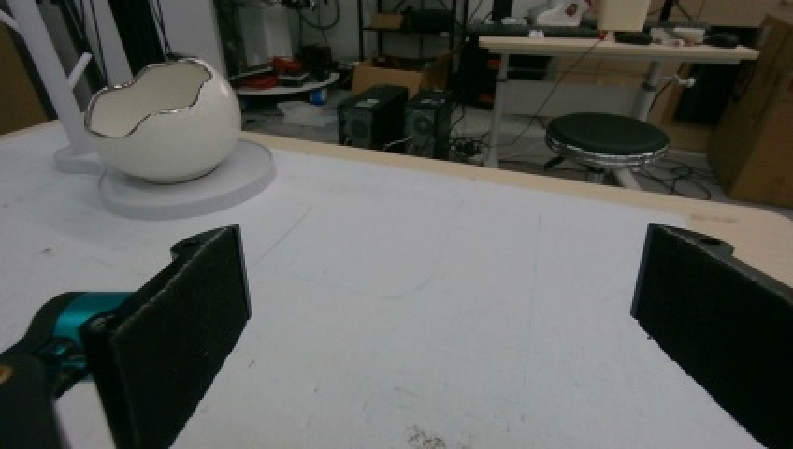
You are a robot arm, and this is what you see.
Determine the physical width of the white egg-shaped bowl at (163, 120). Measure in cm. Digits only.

12.7

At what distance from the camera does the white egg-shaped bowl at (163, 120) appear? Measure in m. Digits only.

0.336

